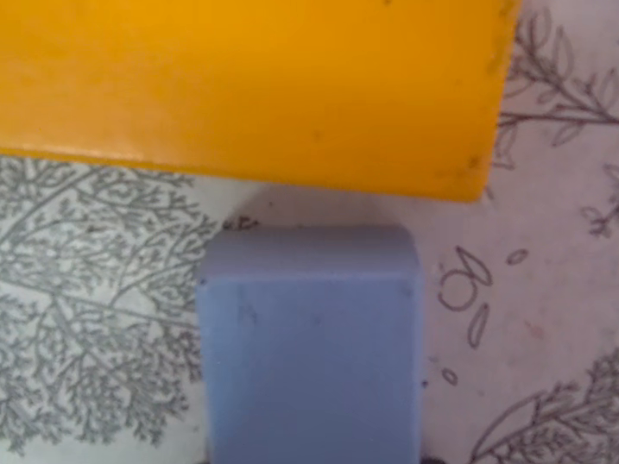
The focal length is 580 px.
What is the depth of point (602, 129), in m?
0.08
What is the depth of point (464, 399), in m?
0.09
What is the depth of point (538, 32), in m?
0.08
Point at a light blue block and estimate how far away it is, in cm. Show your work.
Location: (310, 298)
Edges: (210, 442), (419, 440)
Apparent size = √((419 - 210)² + (442 - 440)²) = 209 px
Actual size ≈ 2.9 cm
Distance from the camera = focal length · actual size / apparent size = 580 · 2.9 / 209 = 8.0 cm
